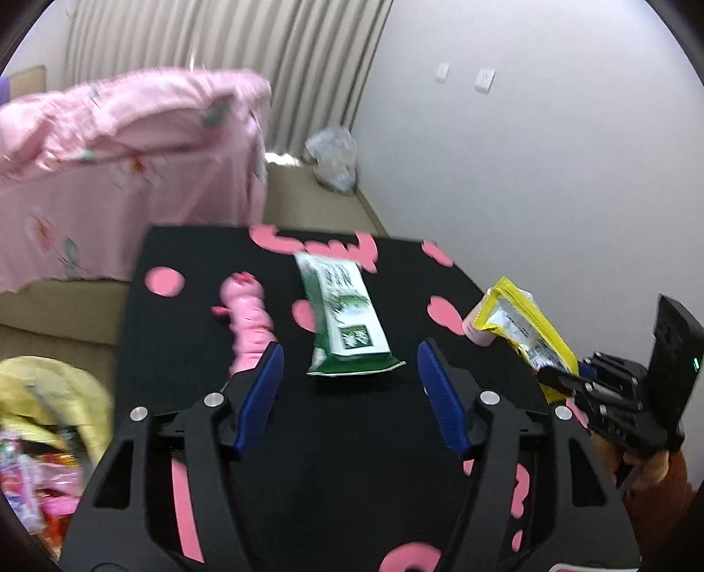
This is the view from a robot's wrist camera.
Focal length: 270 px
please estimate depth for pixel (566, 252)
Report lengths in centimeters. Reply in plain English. Looks like 52.2 cm.
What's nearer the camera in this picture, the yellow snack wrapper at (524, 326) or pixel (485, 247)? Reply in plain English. The yellow snack wrapper at (524, 326) is the nearer one.
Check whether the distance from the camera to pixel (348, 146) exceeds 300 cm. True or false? false
